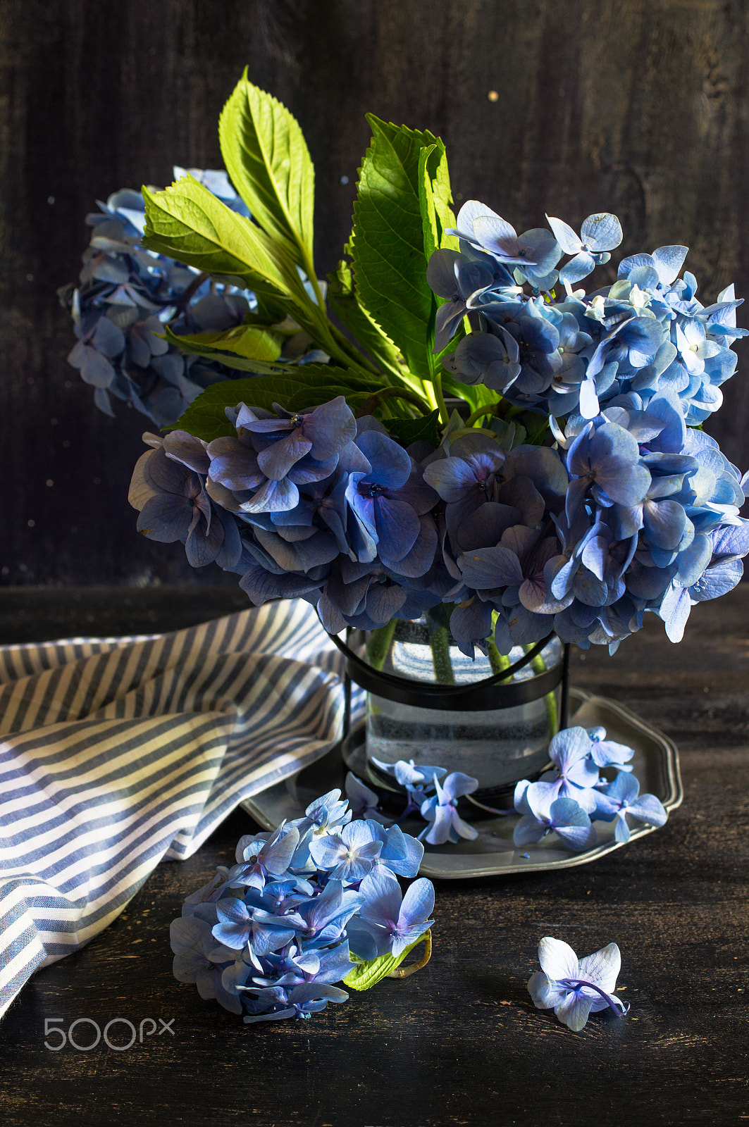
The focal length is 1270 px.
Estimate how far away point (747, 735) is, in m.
0.824
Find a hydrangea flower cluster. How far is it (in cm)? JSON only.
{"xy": [151, 307], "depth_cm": 73.9}
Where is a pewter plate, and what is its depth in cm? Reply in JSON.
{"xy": [499, 827], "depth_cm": 69.9}
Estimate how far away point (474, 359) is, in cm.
54.8
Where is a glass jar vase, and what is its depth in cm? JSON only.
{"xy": [457, 704], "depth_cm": 67.6}
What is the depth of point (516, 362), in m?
0.534
